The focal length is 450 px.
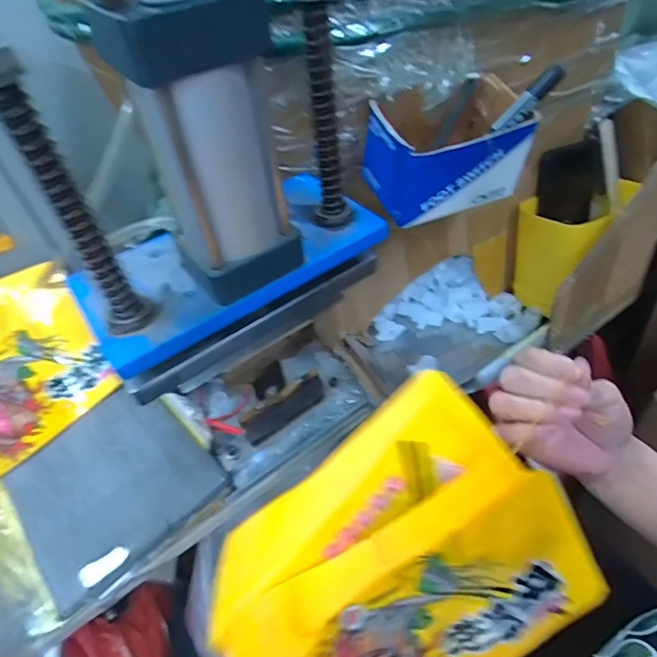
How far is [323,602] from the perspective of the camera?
0.735 ft

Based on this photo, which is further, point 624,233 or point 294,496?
point 624,233

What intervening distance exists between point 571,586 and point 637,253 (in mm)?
401

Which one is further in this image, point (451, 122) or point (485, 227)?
point (485, 227)

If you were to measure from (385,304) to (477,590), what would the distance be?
1.166 ft

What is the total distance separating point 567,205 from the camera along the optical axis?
1.864 ft

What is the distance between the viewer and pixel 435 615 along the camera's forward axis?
0.242 m

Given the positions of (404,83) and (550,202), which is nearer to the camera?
(404,83)

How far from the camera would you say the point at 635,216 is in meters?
0.462

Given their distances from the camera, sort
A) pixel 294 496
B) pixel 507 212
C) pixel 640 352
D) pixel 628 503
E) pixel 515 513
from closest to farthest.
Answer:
1. pixel 515 513
2. pixel 294 496
3. pixel 628 503
4. pixel 507 212
5. pixel 640 352

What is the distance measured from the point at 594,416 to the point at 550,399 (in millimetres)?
51

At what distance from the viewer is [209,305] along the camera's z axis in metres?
0.317

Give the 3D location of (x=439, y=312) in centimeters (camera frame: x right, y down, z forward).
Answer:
(14.4, -2.1, 57.9)

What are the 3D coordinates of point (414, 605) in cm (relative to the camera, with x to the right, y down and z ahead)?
(4.5, 14.6, 23.5)

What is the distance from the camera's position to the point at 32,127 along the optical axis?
0.718 ft

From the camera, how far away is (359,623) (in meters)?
0.228

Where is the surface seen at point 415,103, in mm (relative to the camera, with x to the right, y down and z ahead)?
(77, -201, 398)

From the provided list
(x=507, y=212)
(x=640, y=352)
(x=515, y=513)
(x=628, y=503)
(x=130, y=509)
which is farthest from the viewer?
(x=640, y=352)

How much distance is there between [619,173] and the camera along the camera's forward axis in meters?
0.538

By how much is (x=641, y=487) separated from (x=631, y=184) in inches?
14.99

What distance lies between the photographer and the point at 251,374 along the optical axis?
0.418 meters

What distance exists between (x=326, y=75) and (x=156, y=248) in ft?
0.617

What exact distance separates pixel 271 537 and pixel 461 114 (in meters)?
0.393
